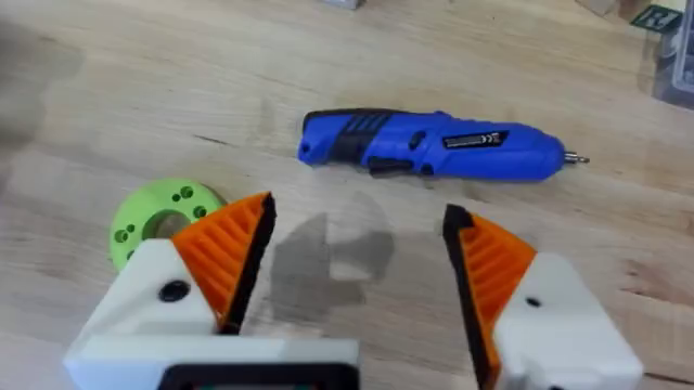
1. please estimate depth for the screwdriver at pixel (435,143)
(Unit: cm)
29 cm.
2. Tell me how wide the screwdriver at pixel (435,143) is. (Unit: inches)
2 in.
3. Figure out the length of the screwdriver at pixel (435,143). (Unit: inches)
8 in.
